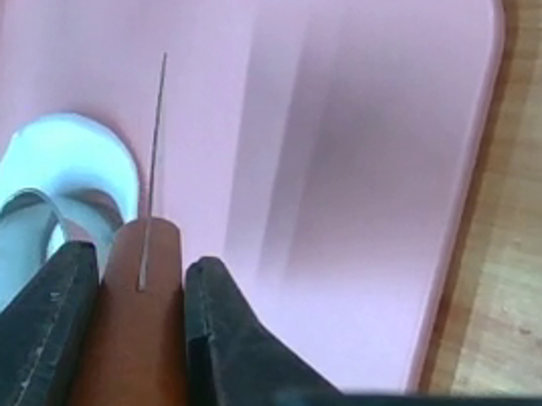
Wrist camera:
> Compute the norm of the vector from the spot at pixel (25, 112) to the spot at pixel (369, 263). Give it in centimeters. Number only.
22.3
> Compute the norm of the vector from the spot at pixel (506, 148) to the spot at pixel (13, 57). Give it in centimeters. Number only.
28.1
> Compute the norm of the vector from the spot at pixel (29, 21) to the spot at pixel (77, 215). Give it in centimeters. Number only.
13.0
> How far is the spot at pixel (77, 215) from where the picture was taken? Give it in centimeters. Number only.
37.1
> Which of the spot at pixel (506, 148) and the spot at pixel (29, 21) is at the greater distance from the camera?
spot at pixel (29, 21)
> nearer the camera? the spot at pixel (369, 263) or the spot at pixel (25, 112)
spot at pixel (369, 263)
